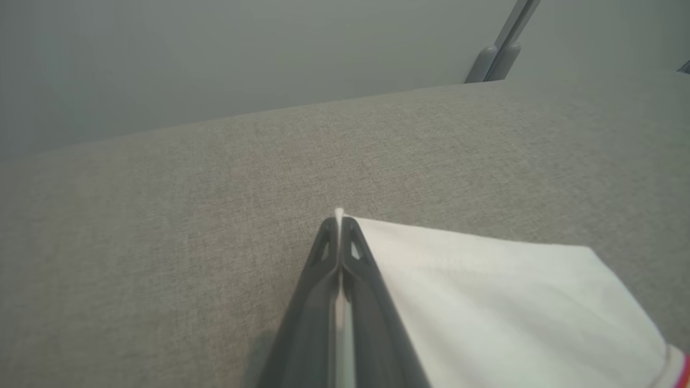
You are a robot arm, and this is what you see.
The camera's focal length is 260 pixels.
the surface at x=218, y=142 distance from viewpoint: 15.0 cm.
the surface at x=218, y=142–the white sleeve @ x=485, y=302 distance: 16.0 cm.
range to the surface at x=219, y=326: 9.4 cm.
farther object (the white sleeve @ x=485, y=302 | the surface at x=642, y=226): The surface at x=642, y=226.
